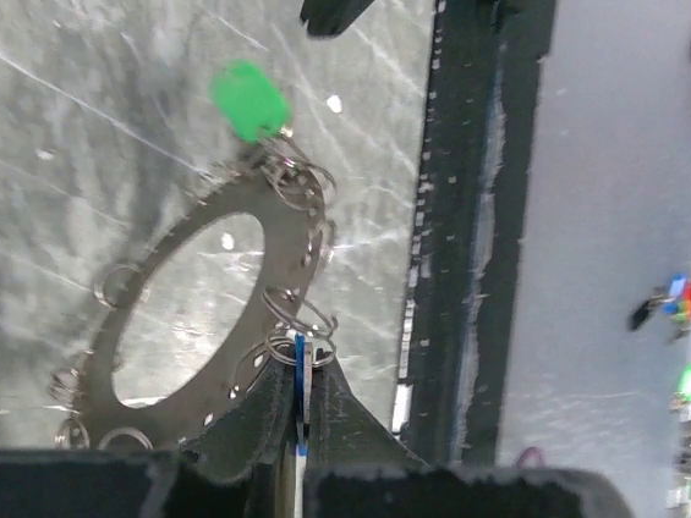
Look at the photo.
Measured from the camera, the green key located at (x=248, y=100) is 28.2 cm away.
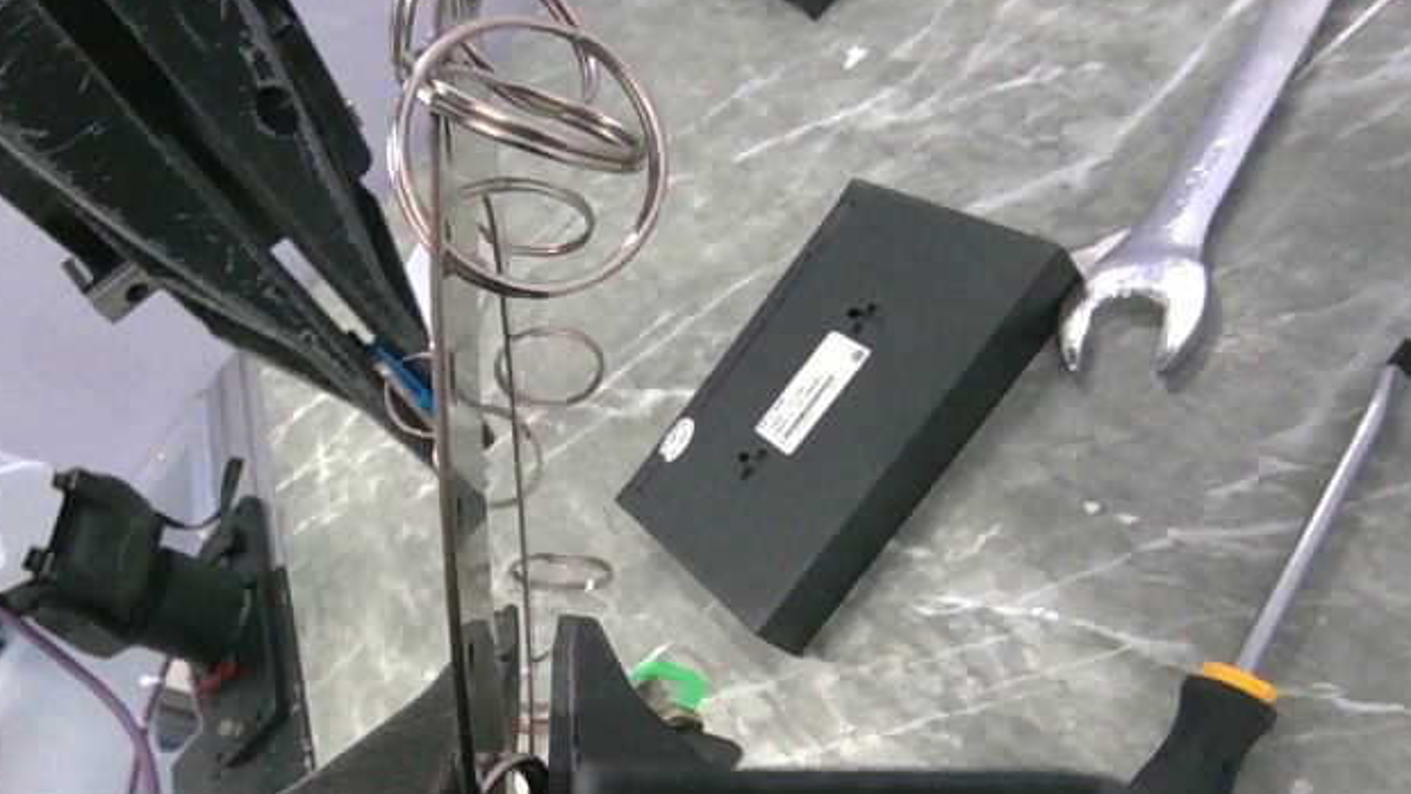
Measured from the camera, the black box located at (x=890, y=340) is 34.1 cm away.
